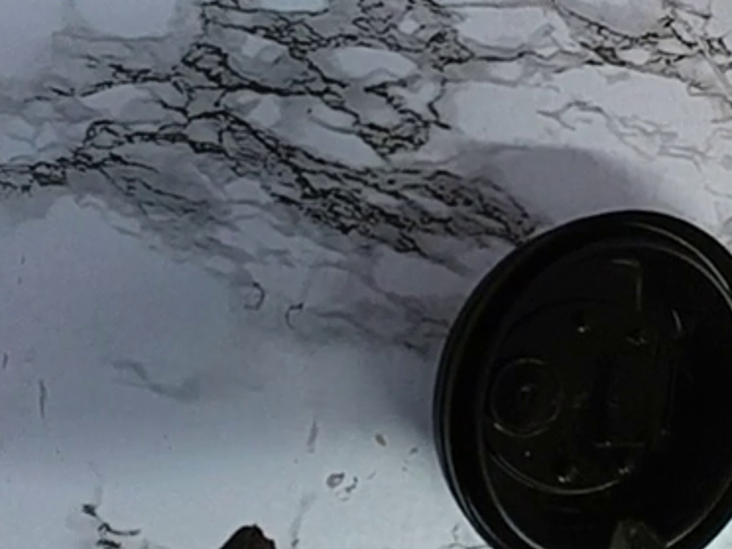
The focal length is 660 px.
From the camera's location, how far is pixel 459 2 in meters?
0.167

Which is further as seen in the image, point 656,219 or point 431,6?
point 431,6

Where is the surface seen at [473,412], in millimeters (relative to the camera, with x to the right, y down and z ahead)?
(22, 29, 135)

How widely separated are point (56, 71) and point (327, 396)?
107mm

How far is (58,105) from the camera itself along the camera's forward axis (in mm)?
154

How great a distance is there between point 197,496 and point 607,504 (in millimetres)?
102

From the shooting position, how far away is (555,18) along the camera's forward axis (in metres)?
0.170

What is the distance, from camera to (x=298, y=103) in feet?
0.529

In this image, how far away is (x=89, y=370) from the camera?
154 mm

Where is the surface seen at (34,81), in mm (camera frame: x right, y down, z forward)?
(-87, -47, 153)

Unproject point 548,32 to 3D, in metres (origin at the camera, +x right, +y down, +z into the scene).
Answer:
(0.050, -0.067, 0.170)

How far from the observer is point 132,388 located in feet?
0.509

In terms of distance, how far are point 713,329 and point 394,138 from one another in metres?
0.095

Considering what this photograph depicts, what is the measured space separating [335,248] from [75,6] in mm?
94

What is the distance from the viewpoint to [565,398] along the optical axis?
15.6cm

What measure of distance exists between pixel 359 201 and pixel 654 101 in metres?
0.090

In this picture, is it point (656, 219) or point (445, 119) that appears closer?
point (656, 219)

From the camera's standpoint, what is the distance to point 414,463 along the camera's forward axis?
16.3cm

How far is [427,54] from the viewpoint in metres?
0.165

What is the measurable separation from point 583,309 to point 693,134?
0.223ft
